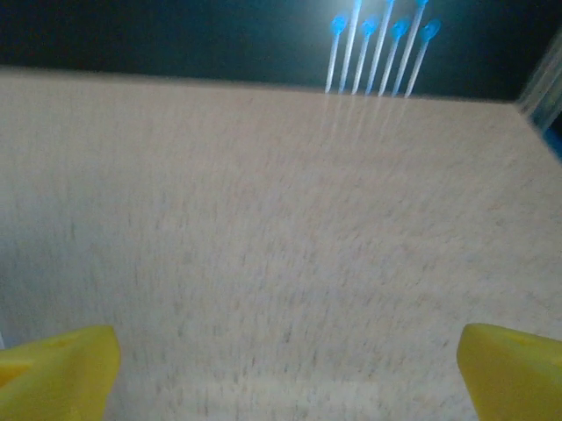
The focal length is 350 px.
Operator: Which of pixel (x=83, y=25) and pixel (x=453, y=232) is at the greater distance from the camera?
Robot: pixel (x=83, y=25)
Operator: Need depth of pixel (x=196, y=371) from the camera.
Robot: 8.8 inches
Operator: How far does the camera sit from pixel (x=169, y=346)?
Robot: 9.2 inches
